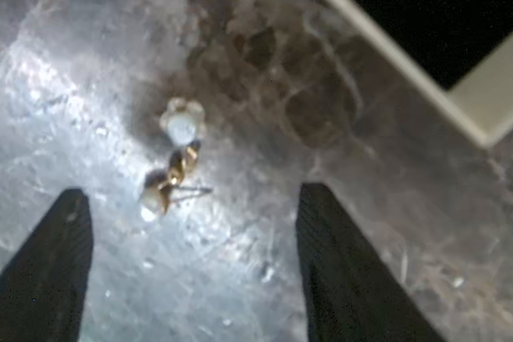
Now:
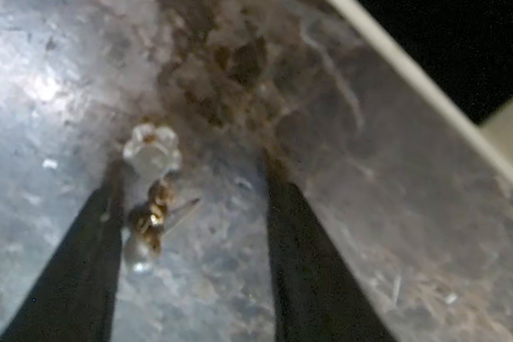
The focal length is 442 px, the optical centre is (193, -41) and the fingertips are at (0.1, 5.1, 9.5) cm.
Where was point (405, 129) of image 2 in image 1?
[399, 111]
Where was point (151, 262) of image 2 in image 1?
[182, 226]
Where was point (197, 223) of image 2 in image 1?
[220, 191]
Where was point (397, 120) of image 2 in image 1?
[392, 103]
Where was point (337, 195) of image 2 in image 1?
[343, 171]
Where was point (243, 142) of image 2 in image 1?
[258, 118]
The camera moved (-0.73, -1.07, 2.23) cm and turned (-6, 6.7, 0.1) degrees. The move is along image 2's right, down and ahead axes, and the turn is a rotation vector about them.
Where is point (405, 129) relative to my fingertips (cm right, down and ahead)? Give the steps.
Same point in image 1: (399, 111)
Lens distortion: small
Without the rotation = (399, 111) rotated by (6, -6.7, -0.1) degrees = (334, 55)
Parallax in y = 55 - 129 = -74 px
Pixels from centre = 55 - (-41) = 96 px
Depth = (focal length * move down - pixels from centre * move ahead) / parallax = (442 * (-1.07) - 96 * 2.23) / (-74) = (-472.94 - 214.08) / (-74) = -687.02 / (-74) = 9.3 cm
Right of the camera ≈ 4.5 cm
Down from the camera ≈ 3.3 cm
Offset = (right, down, depth) - fingertips = (4.5, 3.3, 9.3) - (0.1, 5.1, 9.5) = (4.4, -1.8, -0.2) cm
Between the fingers? maybe
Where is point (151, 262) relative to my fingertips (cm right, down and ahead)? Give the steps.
Same point in image 1: (182, 226)
Lens distortion: small
Without the rotation = (182, 226) rotated by (6, -6.7, -0.1) degrees = (132, 169)
Parallax in y = 169 - 262 = -93 px
Pixels from centre = 169 - (-41) = 210 px
Depth = (focal length * move down - pixels from centre * move ahead) / parallax = (442 * (-1.07) - 210 * 2.23) / (-93) = (-472.94 - 468.3) / (-93) = -941.24 / (-93) = 10.1 cm
Right of the camera ≈ -1.0 cm
Down from the camera ≈ 6.5 cm
Offset = (right, down, depth) - fingertips = (-1.0, 6.5, 10.1) - (0.1, 5.1, 9.5) = (-1.1, 1.4, 0.6) cm
Between the fingers? maybe
